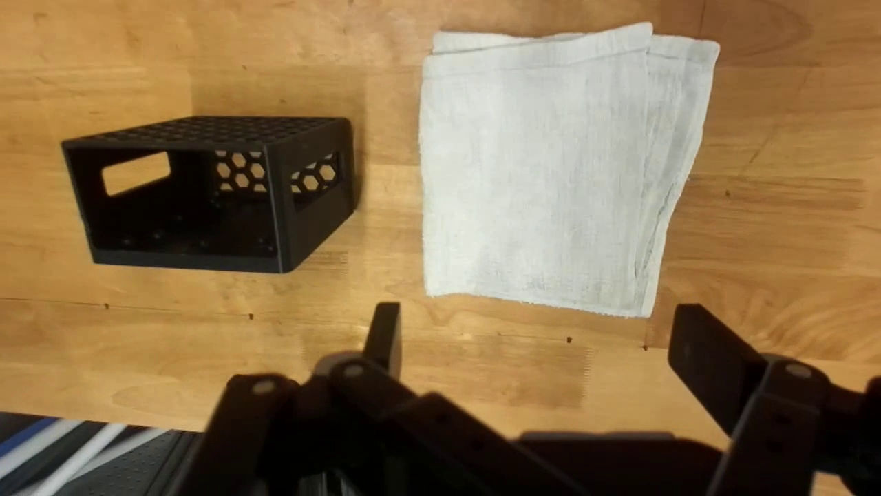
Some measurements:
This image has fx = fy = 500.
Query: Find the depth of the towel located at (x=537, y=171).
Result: 39.6 cm
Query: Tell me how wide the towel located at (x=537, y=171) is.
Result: 20.6 cm
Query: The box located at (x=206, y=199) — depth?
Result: 42.3 cm
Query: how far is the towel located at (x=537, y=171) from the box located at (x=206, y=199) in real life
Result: 27.4 cm
